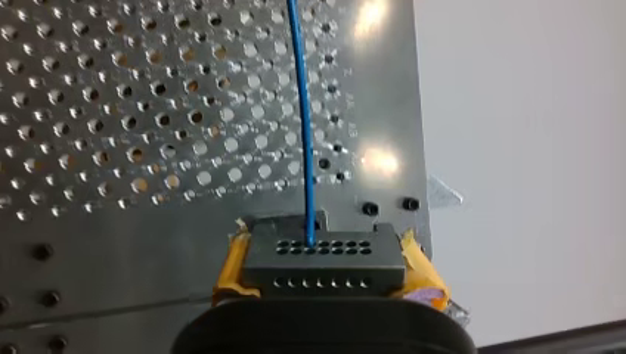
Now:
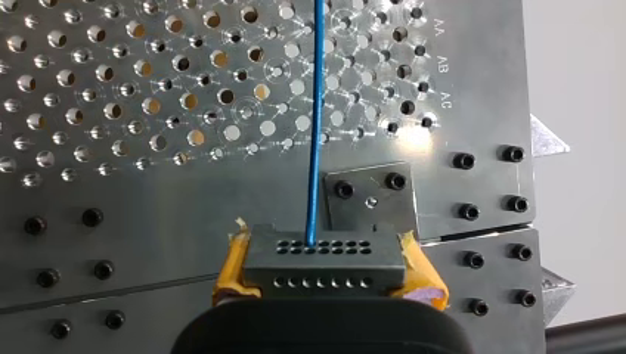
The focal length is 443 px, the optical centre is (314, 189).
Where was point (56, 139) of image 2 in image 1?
[14, 183]
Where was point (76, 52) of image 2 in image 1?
[36, 110]
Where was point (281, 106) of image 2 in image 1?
[216, 160]
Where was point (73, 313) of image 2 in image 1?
[19, 338]
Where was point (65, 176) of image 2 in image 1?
[21, 215]
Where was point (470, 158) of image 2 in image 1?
[375, 207]
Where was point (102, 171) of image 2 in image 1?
[54, 212]
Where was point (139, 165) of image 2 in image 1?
[87, 208]
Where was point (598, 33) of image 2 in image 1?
[486, 105]
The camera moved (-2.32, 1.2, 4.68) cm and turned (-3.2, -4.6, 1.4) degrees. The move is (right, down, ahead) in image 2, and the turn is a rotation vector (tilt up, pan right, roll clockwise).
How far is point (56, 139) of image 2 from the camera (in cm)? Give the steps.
In image 1: (14, 183)
Lens distortion: small
Without the rotation = (14, 183) rotated by (3.2, 4.6, -1.4) degrees = (62, 166)
Parallax in y = 166 - 139 = 27 px
Pixels from centre = 166 - 189 = -23 px
Depth = (focal length · move down - pixels from centre · move ahead) / parallax = (443 · 1.2 - (-23) · 4.68) / 27 = (531.6 - (-107.64)) / 27 = 639.24 / 27 = 23.7 cm
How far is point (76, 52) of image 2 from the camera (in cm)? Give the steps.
In image 1: (36, 110)
Lens distortion: small
Without the rotation = (36, 110) rotated by (3.2, 4.6, -1.4) degrees = (79, 95)
Parallax in y = 95 - 52 = 43 px
Pixels from centre = 95 - 189 = -94 px
Depth = (focal length · move down - pixels from centre · move ahead) / parallax = (443 · 1.2 - (-94) · 4.68) / 43 = (531.6 - (-439.92)) / 43 = 971.52 / 43 = 22.6 cm
